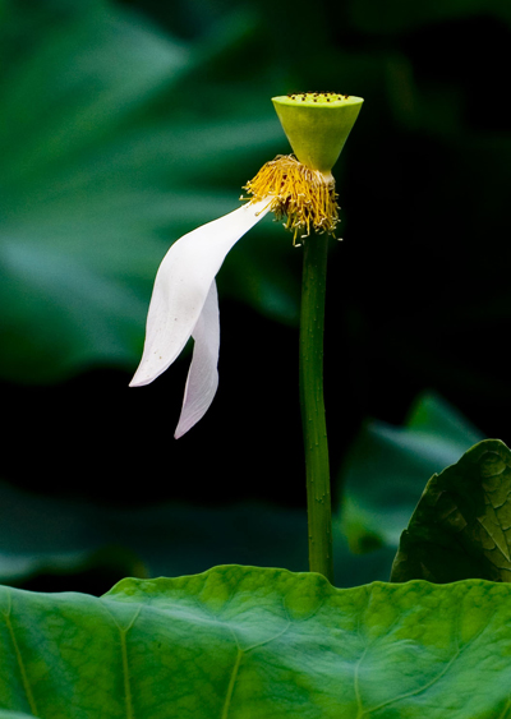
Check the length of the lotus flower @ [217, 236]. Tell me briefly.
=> Estimated 0.153m.
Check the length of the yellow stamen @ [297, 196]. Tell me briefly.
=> Estimated 0.042m.
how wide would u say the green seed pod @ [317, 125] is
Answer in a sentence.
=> I'd estimate 0.037m.
